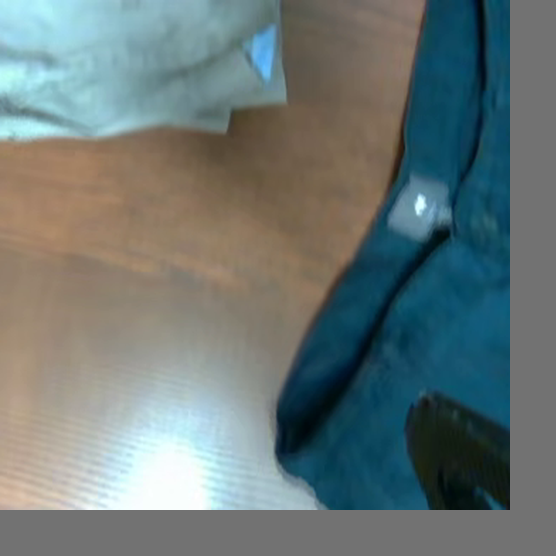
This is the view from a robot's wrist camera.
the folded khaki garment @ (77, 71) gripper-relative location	8.2 centimetres to the left, then 4.7 centimetres up, then 28.1 centimetres forward.
